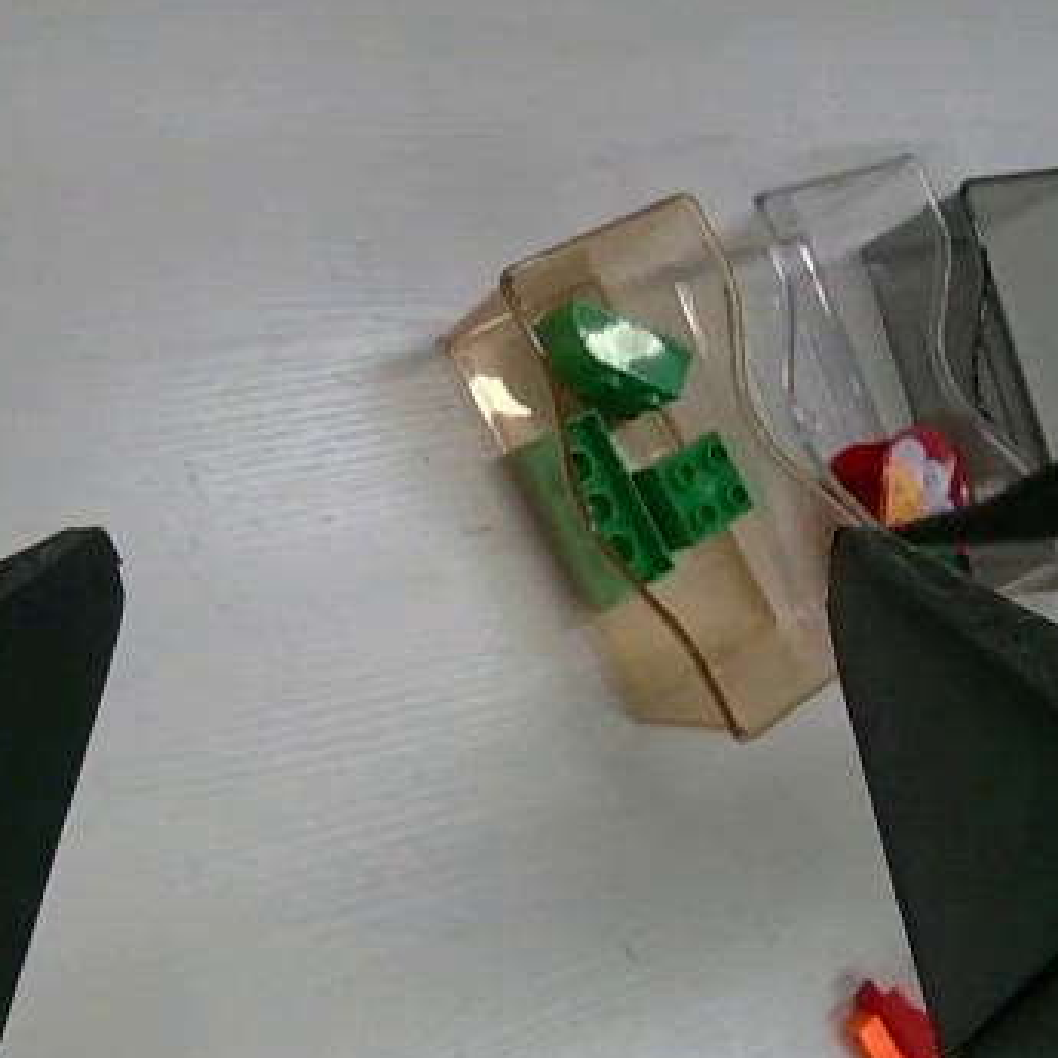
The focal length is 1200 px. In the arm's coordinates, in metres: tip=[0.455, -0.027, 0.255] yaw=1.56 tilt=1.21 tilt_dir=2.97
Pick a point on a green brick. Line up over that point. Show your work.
Green brick: pixel (697, 498)
Spot straight below the gripper: (183, 689)
Error right in the picture ≈ 0.168 m
Error up in the picture ≈ 0.068 m
Picture right, in the arm's axes = (cos(yaw), sin(yaw)) = (cos(1.56), sin(1.56)) = (0.011, 1.000)
Picture up, in the arm's axes = (-sin(yaw), cos(yaw)) = (-1.000, 0.011)
Move = error right · picture right + error up · picture up = 0.168 · (0.011, 1.000) + 0.068 · (-1.000, 0.011) = (-0.066, 0.169) m
New position = tip + move = (0.455, -0.027) + (-0.066, 0.169) = (0.389, 0.142) m
Length of the move = √((-0.066)² + 0.169²) = 0.181 m
Lined up before moving (within 0.02 m)? 0.181 ≥ 0.02, so no
